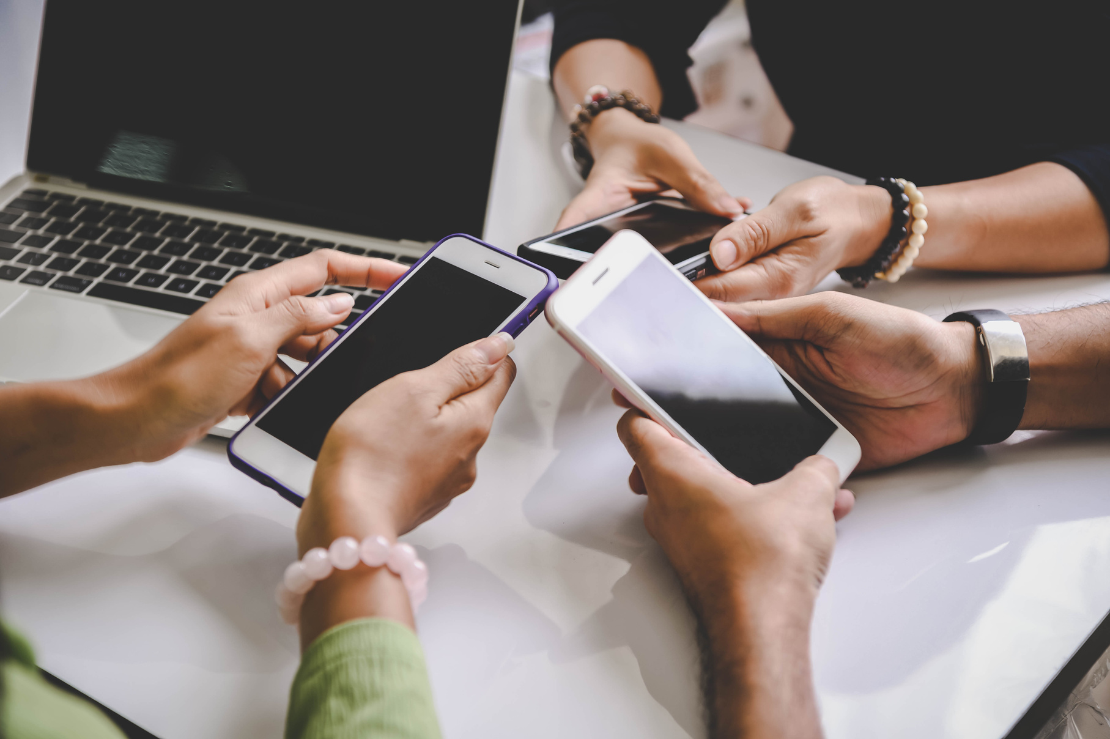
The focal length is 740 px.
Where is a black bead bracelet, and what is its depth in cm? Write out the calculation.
Position in the image: (888, 241)
Endpoints: (863, 286), (904, 186)
Size in the image = √((904 − 863)² + (286 − 186)²) = 108 px
Real size ≈ 6.6 cm
Distance = focal length × real size / size in the image = 740 × 6.6 / 108 = 45.2 cm
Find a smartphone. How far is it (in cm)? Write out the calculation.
Position in the image: (389, 350)
Endpoints: (236, 467), (516, 256)
Size in the image = √((516 − 236)² + (467 − 256)²) = 351 px
Real size ≈ 16.5 cm
Distance = focal length × real size / size in the image = 740 × 16.5 / 351 = 34.8 cm
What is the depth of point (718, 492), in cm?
29.9
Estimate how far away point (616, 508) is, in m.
0.343
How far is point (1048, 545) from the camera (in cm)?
32.6
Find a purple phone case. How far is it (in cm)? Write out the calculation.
Position in the image: (509, 328)
Endpoints: (232, 466), (529, 262)
Size in the image = √((529 − 232)² + (466 − 262)²) = 360 px
Real size ≈ 17.0 cm
Distance = focal length × real size / size in the image = 740 × 17.0 / 360 = 34.9 cm
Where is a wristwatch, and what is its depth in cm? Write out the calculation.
Position in the image: (999, 374)
Endpoints: (995, 311), (1002, 440)
Size in the image = √((1002 − 995)² + (440 − 311)²) = 129 px
Real size ≈ 6.3 cm
Distance = focal length × real size / size in the image = 740 × 6.3 / 129 = 36.1 cm
